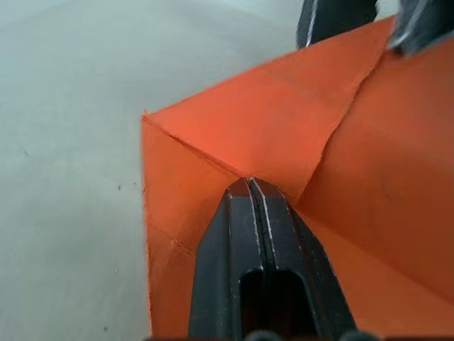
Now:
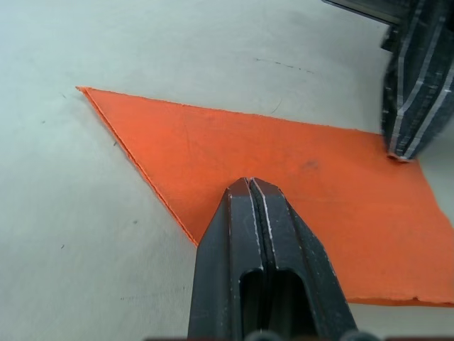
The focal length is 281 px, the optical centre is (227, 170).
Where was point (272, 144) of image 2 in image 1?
hidden
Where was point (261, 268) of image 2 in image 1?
on the gripper
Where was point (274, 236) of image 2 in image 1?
on the gripper
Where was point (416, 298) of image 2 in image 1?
out of view
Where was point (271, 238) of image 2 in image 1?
on the gripper
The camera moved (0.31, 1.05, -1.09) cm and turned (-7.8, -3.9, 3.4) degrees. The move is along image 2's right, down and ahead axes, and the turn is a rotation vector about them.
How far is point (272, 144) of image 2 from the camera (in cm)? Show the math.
In image 1: hidden, so can't triangulate
Estimated depth ≈ 11.6 cm
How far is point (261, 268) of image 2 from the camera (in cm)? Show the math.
In image 1: it moves with the camera, so can't triangulate
Estimated depth ≈ 5.8 cm
